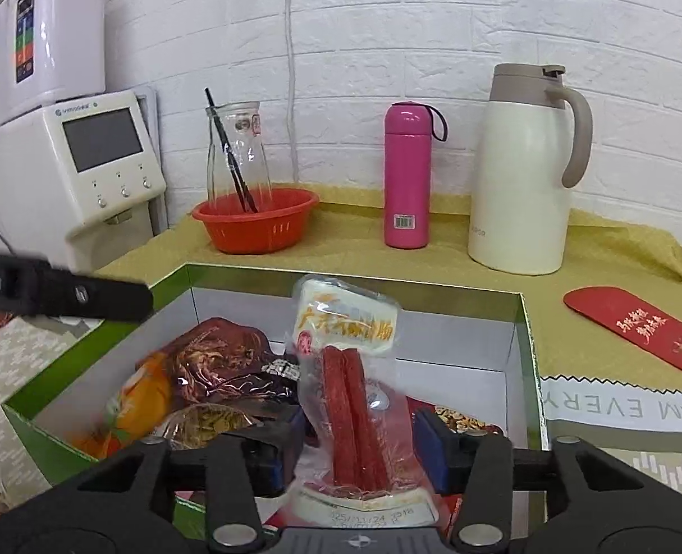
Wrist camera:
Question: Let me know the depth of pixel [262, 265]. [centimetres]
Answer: Approx. 51.7cm

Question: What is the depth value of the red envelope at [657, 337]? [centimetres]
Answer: Approx. 32.5cm

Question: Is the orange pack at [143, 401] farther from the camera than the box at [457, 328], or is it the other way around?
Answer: The box

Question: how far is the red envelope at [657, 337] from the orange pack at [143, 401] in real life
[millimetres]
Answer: Approx. 442mm

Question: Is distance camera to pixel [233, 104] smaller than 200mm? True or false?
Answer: False

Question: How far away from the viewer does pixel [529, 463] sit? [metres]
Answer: Approx. 0.080m

